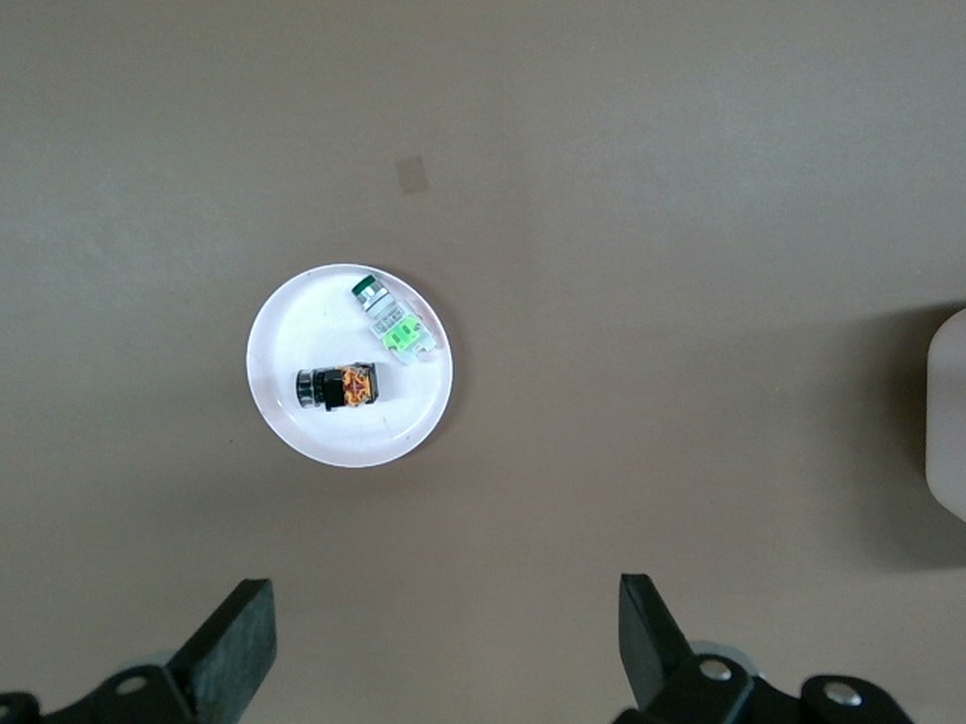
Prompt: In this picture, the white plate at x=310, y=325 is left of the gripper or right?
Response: left

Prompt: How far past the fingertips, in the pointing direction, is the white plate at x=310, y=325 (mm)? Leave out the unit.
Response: 377

